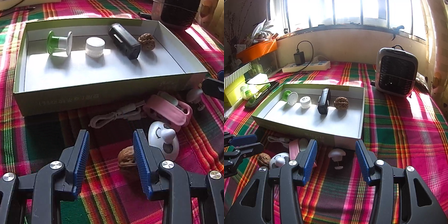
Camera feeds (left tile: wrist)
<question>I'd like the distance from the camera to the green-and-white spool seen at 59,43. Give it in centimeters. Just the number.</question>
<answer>19.8</answer>
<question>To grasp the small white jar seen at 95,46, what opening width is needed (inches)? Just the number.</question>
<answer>1.0</answer>
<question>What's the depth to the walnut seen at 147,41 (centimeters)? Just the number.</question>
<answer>23.9</answer>
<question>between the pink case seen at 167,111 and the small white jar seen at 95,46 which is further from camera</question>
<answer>small white jar</answer>
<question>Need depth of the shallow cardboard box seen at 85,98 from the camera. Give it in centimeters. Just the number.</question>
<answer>15.4</answer>
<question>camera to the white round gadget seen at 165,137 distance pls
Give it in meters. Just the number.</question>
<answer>0.135</answer>
